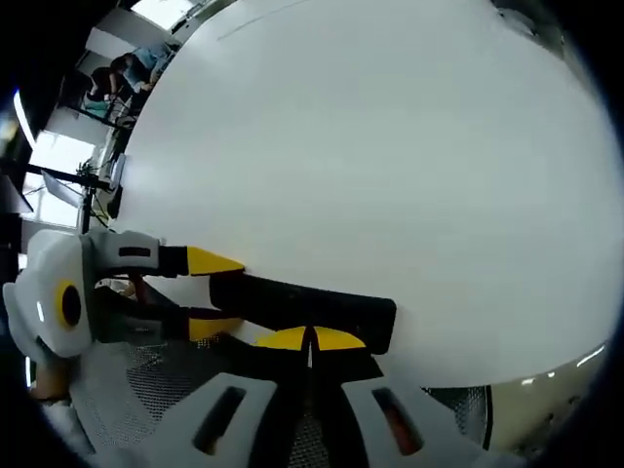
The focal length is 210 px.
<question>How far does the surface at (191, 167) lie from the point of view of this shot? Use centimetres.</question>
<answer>Approximately 22.7 centimetres.</answer>
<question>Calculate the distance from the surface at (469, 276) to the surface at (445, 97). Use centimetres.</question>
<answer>Approximately 14.2 centimetres.</answer>
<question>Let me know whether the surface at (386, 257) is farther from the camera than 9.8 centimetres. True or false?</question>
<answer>True.</answer>
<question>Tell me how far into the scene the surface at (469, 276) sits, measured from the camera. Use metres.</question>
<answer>Approximately 0.103 metres.</answer>
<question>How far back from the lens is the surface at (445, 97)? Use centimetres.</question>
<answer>Approximately 11.4 centimetres.</answer>
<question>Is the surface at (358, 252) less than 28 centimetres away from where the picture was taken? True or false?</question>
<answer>True.</answer>
